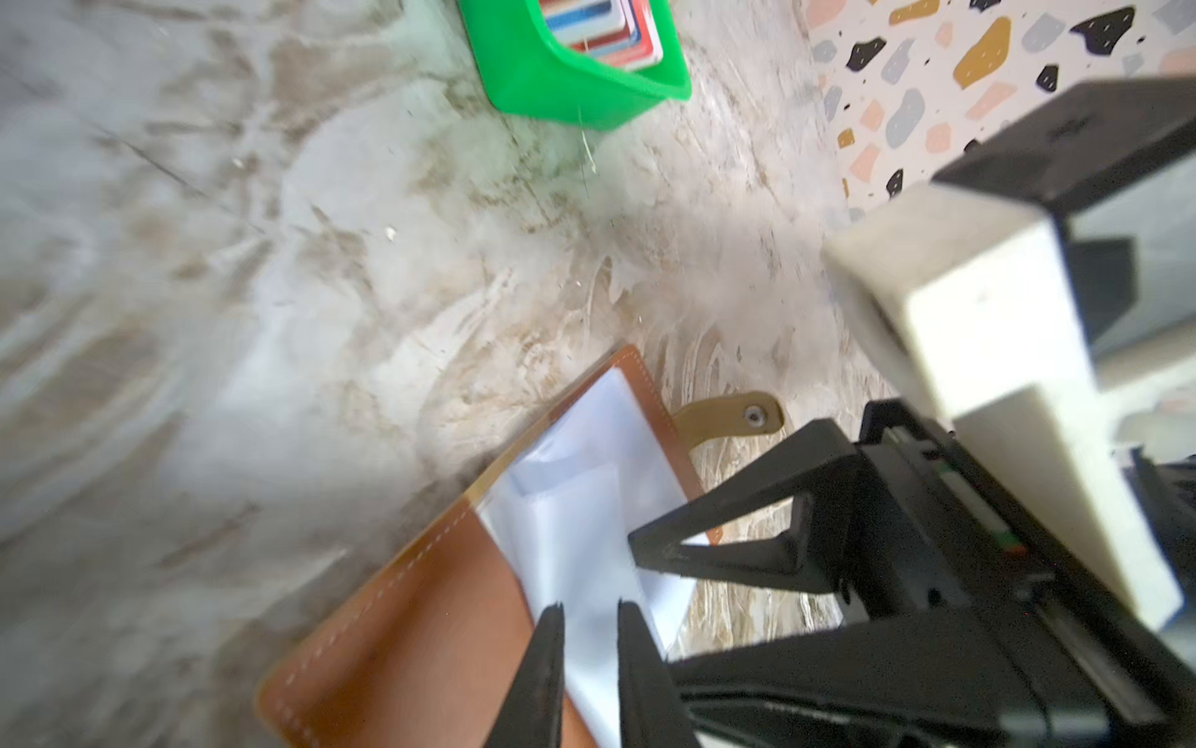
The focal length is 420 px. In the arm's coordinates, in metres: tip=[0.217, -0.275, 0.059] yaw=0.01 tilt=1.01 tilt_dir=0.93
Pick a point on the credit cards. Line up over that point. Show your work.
Credit cards: pixel (602, 26)
Where the gripper would land: (487, 598)
Offset right in the image ≈ 0.015 m
Offset up in the image ≈ 0.195 m
Image right, in the arm's axes = (cos(yaw), sin(yaw)) = (cos(0.01), sin(0.01)) = (1.000, 0.010)
Image up, in the arm's axes = (-sin(yaw), cos(yaw)) = (-0.010, 1.000)
Move = offset right · image right + offset up · image up = 0.015 · (1.000, 0.010) + 0.195 · (-0.010, 1.000) = (0.013, 0.195) m
Target = tip + move = (0.217, -0.275) + (0.013, 0.195) = (0.230, -0.080) m
Distance to move = √(0.013² + 0.195²) = 0.195 m
Lined up already (within 0.02 m)? 0.195 ≥ 0.02, so no
